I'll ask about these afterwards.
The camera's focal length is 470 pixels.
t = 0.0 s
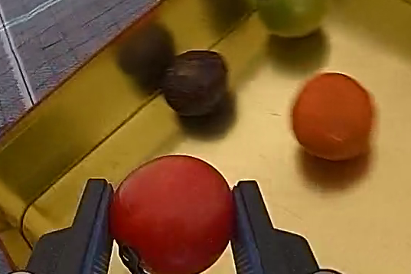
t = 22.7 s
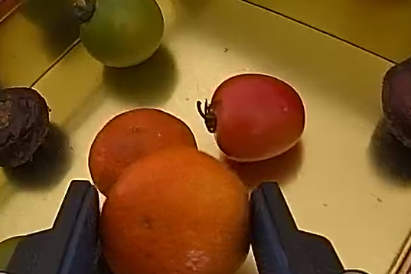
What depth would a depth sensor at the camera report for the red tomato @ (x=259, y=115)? 15 cm
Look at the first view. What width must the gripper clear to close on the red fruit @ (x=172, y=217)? 3 cm
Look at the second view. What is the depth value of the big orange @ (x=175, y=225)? 10 cm
